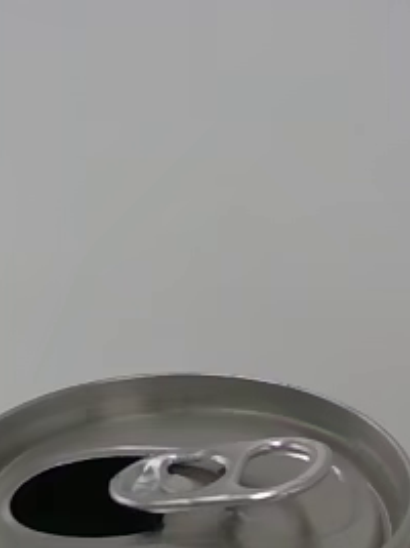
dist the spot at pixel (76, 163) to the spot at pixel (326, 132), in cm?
Roughly 22.8cm in a straight line.

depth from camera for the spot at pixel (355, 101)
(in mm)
Depth: 497mm.

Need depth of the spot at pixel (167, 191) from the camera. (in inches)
Approximately 23.2in.

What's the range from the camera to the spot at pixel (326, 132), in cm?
Roughly 50.8cm from the viewpoint.

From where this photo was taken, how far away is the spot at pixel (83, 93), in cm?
I'd say 65.2cm.

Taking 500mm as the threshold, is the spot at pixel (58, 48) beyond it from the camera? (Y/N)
Y

